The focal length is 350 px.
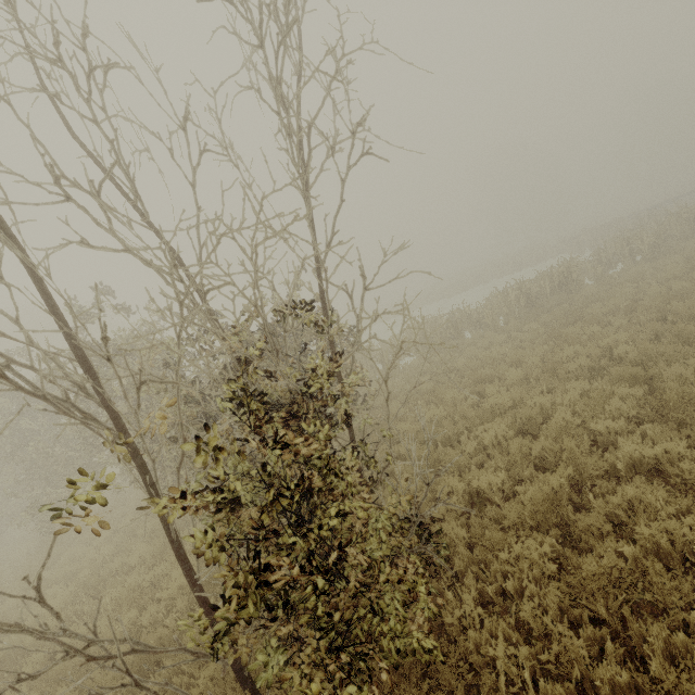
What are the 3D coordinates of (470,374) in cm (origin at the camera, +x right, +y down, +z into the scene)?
(386, 83, 1088)

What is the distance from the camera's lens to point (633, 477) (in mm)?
5203

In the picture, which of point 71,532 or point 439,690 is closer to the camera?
point 439,690

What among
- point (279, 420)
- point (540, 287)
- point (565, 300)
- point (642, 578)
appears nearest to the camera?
point (279, 420)

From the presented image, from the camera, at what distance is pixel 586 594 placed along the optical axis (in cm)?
362

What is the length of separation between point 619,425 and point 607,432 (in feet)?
0.83

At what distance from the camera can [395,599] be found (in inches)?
100.0

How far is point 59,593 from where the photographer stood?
7.79 metres

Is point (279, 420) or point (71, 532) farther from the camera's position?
point (71, 532)

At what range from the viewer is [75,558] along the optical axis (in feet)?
34.2

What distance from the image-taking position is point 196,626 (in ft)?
19.5

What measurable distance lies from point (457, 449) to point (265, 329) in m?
5.87

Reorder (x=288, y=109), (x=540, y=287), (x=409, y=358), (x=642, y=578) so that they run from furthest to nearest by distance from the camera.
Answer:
(x=409, y=358) > (x=540, y=287) > (x=288, y=109) > (x=642, y=578)

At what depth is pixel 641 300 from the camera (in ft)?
41.0

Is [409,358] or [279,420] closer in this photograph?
[279,420]

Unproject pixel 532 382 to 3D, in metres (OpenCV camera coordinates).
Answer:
(4.98, 0.95, 9.34)

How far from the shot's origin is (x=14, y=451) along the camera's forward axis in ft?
37.9

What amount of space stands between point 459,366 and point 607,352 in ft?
14.7

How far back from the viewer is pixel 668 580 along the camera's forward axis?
3.57m

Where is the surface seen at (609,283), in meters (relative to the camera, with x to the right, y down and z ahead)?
(11.38, -2.76, 15.08)

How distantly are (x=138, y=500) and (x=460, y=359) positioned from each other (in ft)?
43.4
